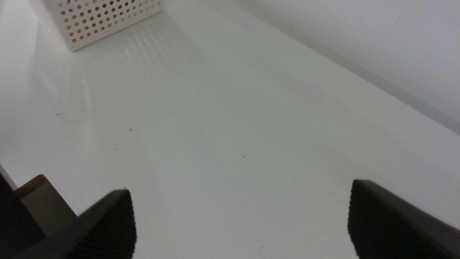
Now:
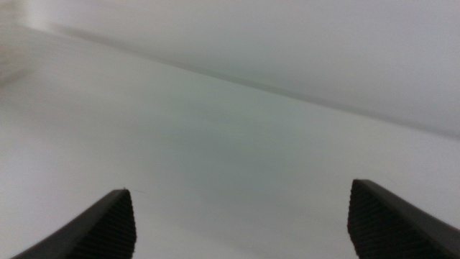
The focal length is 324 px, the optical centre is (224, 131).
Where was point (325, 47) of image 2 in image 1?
[454, 62]
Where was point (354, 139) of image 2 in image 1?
[449, 164]
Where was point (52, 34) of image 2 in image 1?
out of view
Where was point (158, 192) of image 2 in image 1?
[259, 167]
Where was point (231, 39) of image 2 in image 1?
[358, 25]
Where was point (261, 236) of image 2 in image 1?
[334, 229]
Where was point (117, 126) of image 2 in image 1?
[236, 96]
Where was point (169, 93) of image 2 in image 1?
[284, 71]
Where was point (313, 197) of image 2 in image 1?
hidden
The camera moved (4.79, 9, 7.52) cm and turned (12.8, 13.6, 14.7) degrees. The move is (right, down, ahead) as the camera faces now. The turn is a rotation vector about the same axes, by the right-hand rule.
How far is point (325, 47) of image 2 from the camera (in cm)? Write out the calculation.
Same point in image 1: (454, 62)
Lens distortion: small
Without the rotation = (454, 62) rotated by (-12.8, -13.6, -14.7) degrees = (336, 100)
Shift in y = 100 - 47 = 53 px
Pixels from centre = 100 - 131 = -31 px
Depth = (focal length * move down - pixels from centre * move ahead) / shift = (324 * 9 - (-31) * 7.52) / 53 = (2916 - (-233.12)) / 53 = 3149.12 / 53 = 59.4 cm
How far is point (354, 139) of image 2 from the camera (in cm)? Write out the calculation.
Same point in image 1: (449, 164)
Lens distortion: small
Without the rotation = (449, 164) rotated by (-12.8, -13.6, -14.7) degrees = (364, 186)
Shift in y = 186 - 139 = 47 px
Pixels from centre = 186 - 131 = 55 px
Depth = (focal length * move down - pixels from centre * move ahead) / shift = (324 * 9 - 55 * 7.52) / 47 = (2916 - 413.6) / 47 = 2502.4 / 47 = 53.2 cm
